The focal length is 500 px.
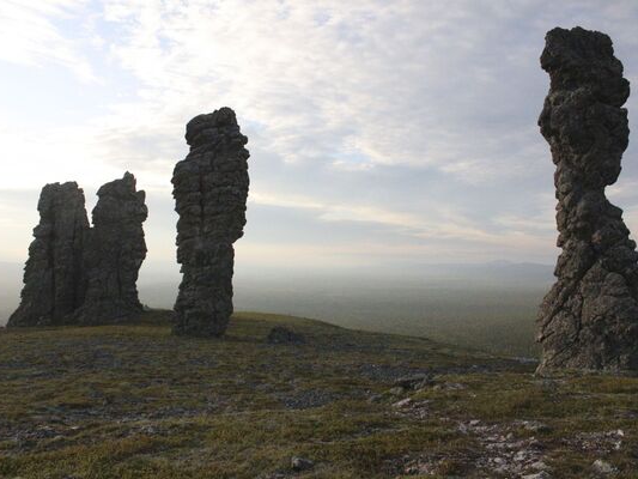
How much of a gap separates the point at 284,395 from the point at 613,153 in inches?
1576

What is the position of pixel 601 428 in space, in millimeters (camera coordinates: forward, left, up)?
(22641, -12980, -8670)

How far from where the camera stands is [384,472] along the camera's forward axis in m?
18.9

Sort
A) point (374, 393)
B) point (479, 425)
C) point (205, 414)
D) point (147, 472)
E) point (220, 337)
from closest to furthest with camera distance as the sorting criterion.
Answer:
point (147, 472) → point (479, 425) → point (205, 414) → point (374, 393) → point (220, 337)

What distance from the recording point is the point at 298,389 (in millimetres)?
40126

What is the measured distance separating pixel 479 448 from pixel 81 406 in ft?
86.5

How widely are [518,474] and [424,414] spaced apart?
1051 centimetres

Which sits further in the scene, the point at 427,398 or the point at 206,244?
the point at 206,244

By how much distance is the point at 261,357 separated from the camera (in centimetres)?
5816

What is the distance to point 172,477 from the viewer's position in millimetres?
18991

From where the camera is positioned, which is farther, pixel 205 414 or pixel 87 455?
pixel 205 414

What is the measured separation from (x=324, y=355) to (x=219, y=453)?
40.2m

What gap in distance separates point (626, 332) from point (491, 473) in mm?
31533

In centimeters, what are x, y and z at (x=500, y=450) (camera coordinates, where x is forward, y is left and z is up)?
(2071, -762, -885)

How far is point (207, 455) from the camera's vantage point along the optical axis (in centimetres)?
2176

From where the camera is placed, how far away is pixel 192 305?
77616 millimetres

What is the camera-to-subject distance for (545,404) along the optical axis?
28.0 m

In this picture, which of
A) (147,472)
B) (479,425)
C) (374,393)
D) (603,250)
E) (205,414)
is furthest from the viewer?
(603,250)

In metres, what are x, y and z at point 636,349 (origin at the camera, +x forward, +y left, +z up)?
(42.08, -27.12, -9.38)

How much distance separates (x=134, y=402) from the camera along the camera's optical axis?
115 feet

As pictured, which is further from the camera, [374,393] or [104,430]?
[374,393]

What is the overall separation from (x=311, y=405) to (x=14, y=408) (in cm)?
1899

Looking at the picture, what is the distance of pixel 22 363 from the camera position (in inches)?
2079
